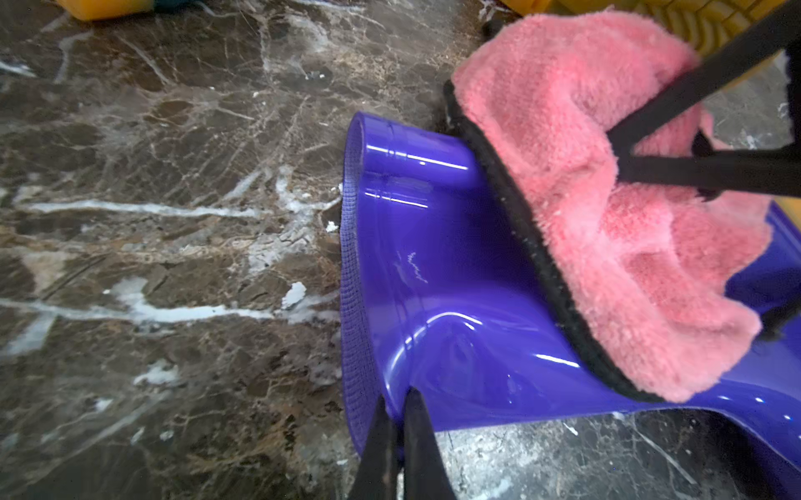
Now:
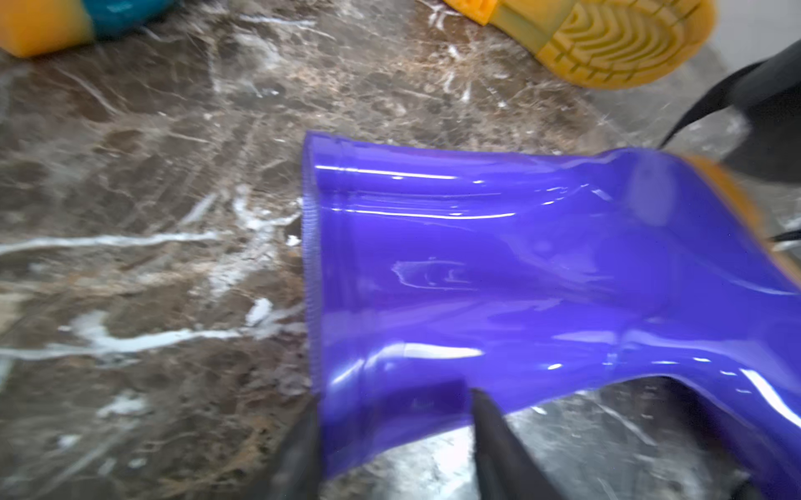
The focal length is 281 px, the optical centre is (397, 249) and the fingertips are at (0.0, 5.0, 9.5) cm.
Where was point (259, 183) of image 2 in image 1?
[301, 165]
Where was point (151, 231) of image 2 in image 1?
[194, 204]
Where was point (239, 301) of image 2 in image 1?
[275, 283]
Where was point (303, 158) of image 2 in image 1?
[348, 142]
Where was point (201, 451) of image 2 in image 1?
[229, 432]
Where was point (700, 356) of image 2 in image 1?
[759, 397]
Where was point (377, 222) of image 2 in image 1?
[413, 213]
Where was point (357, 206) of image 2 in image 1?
[396, 194]
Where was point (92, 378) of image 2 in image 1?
[129, 344]
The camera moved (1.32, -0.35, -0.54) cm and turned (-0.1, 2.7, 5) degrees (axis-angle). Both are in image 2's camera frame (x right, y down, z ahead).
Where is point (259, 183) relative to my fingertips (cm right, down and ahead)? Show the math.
Match in image 1: (301, 165)
Lens distortion: small
Corrected for the turn = (301, 165) rotated by (0.1, -2.7, -5) degrees = (279, 172)
Parallax in x = 279 - 259 = 20 px
Pixels from centre = 279 - 397 = -118 px
Depth = (focal length * move right - pixels from centre * move ahead) / parallax = (281 * 1.32 - (-118) * (-0.54)) / 20 = (370.92 - 63.72) / 20 = 307.2 / 20 = 15.4 cm
Right of the camera ~ -7.5 cm
Down from the camera ~ -3.4 cm
Offset = (right, down, depth) - fingertips = (-7.5, -3.4, 15.4) - (0.0, 5.0, 9.5) = (-7.5, -8.4, 5.9) cm
Between the fingers? no
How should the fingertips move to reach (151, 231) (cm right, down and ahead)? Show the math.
Match in image 1: (194, 204)
Lens distortion: small
Corrected for the turn = (194, 204) rotated by (0.1, -2.7, -5) degrees = (170, 221)
Parallax in x = 170 - 151 = 19 px
Pixels from centre = 170 - 397 = -227 px
Depth = (focal length * move right - pixels from centre * move ahead) / parallax = (281 * 1.32 - (-227) * (-0.54)) / 19 = (370.92 - 122.58) / 19 = 248.34 / 19 = 13.1 cm
Right of the camera = (x - centre x) * depth / focal length = (151 - 397) * 13.1 / 281 = -11.5 cm
Down from the camera = (y - centre y) * depth / focal length = (231 - 249) * 13.1 / 281 = -0.8 cm
Offset = (right, down, depth) - fingertips = (-11.5, -0.8, 13.1) - (0.0, 5.0, 9.5) = (-11.5, -5.8, 3.6) cm
Between the fingers? no
